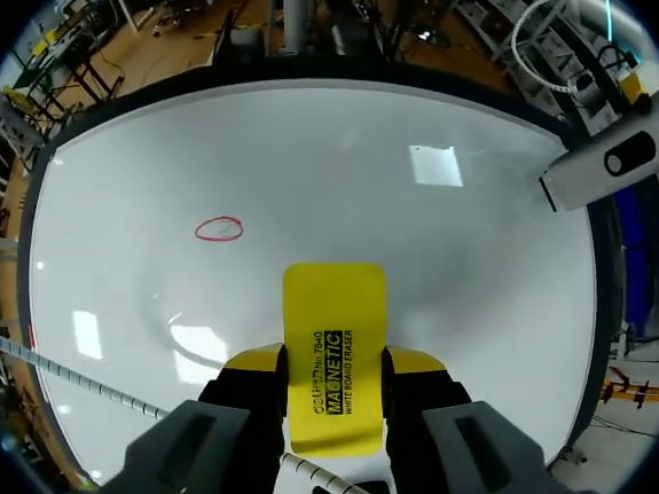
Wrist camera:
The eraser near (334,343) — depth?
About 9.4 cm
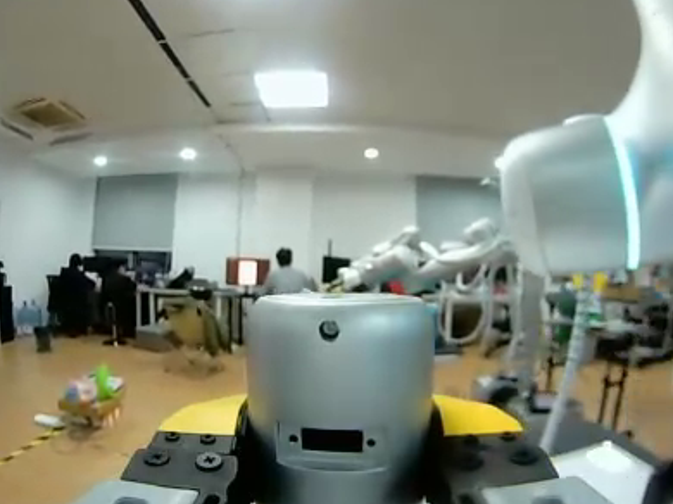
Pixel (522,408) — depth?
About 168.2 cm
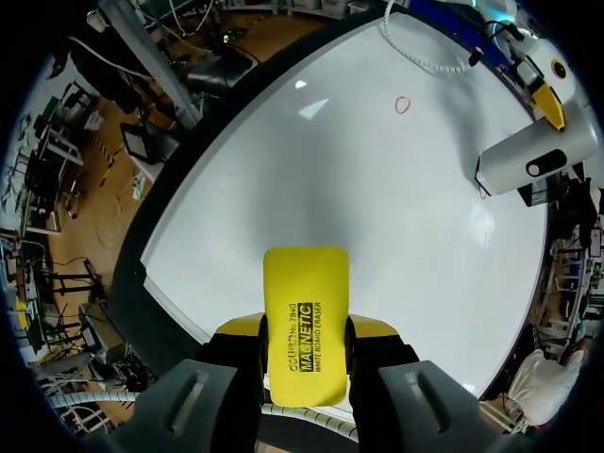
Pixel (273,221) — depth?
About 18.9 cm
